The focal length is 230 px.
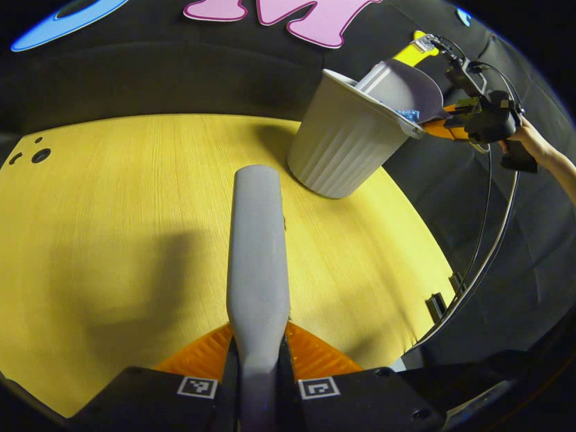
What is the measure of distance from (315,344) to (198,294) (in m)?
0.198

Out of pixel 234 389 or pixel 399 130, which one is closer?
pixel 234 389

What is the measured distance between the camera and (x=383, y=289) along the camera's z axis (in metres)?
0.380

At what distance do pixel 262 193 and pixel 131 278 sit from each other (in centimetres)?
22.5

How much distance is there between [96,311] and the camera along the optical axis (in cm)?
17.1

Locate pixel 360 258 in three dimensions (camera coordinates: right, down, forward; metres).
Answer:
(0.141, 0.090, 0.404)

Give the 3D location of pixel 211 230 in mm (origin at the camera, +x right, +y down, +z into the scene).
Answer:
(-113, 25, 317)

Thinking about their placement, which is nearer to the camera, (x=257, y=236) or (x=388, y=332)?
(x=257, y=236)

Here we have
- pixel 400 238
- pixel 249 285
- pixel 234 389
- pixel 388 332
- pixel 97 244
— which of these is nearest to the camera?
pixel 234 389

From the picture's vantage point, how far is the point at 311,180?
43.6cm

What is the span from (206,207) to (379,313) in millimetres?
366

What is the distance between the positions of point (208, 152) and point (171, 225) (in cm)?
20.9

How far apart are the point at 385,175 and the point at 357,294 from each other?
492 millimetres

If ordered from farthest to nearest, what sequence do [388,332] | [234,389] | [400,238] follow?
[400,238] → [388,332] → [234,389]

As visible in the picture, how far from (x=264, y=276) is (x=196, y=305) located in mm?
187

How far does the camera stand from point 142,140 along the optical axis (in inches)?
14.49

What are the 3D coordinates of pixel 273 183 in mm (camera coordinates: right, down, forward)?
(-9, -25, 151)

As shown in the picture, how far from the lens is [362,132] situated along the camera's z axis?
32.0 centimetres

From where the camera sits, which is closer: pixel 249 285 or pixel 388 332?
pixel 249 285

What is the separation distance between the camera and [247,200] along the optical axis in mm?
138

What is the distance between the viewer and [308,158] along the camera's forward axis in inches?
16.17

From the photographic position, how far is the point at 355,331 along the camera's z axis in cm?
30.3

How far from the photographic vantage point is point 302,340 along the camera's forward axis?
0.108m
